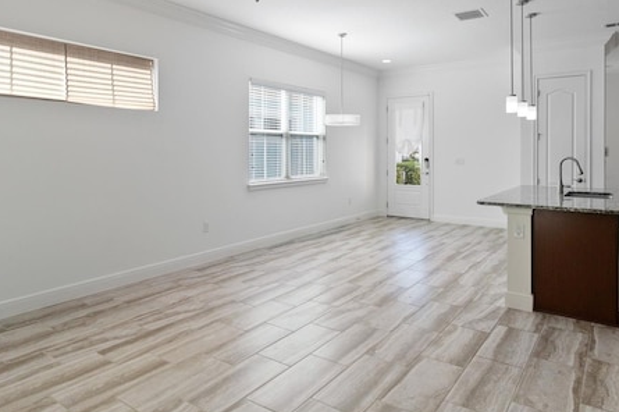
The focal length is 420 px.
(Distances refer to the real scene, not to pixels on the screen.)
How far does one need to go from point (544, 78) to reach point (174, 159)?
214 inches

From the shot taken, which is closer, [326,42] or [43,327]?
[43,327]

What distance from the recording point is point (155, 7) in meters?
4.26

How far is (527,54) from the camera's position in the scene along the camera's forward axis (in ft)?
20.5

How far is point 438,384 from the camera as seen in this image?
8.06ft

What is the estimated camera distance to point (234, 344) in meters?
3.01

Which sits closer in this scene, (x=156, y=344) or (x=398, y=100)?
(x=156, y=344)

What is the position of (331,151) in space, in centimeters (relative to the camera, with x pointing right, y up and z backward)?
(39, 96, -715)

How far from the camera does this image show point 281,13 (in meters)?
4.69

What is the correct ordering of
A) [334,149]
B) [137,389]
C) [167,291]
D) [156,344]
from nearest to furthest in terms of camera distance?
[137,389] < [156,344] < [167,291] < [334,149]

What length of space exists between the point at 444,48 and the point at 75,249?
5.57 meters

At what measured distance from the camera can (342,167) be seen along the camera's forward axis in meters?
7.45

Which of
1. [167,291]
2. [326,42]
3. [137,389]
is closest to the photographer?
[137,389]

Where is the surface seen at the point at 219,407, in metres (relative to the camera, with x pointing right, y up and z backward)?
(-0.47, -1.03, -2.29)

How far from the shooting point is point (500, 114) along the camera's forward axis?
6942 mm

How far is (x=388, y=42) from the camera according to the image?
19.5ft

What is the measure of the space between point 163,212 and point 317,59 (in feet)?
11.9

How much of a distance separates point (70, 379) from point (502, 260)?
445cm

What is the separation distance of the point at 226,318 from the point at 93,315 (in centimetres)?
110

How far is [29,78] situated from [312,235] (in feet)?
13.9

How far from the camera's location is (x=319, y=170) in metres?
6.98

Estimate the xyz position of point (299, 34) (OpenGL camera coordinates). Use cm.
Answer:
(-13, 236, -559)

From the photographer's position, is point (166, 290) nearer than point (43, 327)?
No
